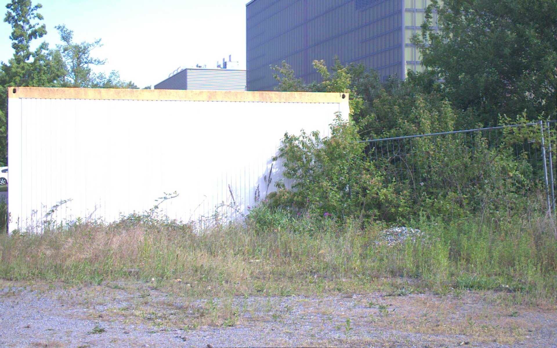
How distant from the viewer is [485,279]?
11871 millimetres

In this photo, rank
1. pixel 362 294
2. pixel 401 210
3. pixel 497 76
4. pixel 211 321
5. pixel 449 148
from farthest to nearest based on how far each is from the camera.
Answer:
pixel 497 76
pixel 449 148
pixel 401 210
pixel 362 294
pixel 211 321

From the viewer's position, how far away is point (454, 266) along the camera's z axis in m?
12.5

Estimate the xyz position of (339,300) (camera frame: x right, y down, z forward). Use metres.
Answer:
(0.68, 1.39, 10.76)

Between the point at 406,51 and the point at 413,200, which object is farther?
the point at 406,51

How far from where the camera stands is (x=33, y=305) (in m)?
10.4

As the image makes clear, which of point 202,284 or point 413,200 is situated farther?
point 413,200

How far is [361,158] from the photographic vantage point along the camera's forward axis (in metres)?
17.8

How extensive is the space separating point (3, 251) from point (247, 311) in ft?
17.4

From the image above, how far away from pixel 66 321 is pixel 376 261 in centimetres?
605

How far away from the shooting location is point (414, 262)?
43.9 ft

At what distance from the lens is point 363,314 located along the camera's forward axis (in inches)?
385

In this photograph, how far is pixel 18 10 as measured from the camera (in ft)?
232

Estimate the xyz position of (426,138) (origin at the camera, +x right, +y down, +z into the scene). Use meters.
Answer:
(2.69, -0.56, 17.80)

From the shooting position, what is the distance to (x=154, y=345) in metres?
8.15

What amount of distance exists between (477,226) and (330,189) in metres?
3.22

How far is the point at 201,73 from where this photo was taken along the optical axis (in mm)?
75167

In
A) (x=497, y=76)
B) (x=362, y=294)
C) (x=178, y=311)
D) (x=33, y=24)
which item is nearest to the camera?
(x=178, y=311)

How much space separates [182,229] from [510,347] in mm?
8276

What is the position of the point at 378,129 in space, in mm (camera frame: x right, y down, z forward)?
(2033, -813, 19923)

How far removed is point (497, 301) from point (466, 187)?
718 centimetres

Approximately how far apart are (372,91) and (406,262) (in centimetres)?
770
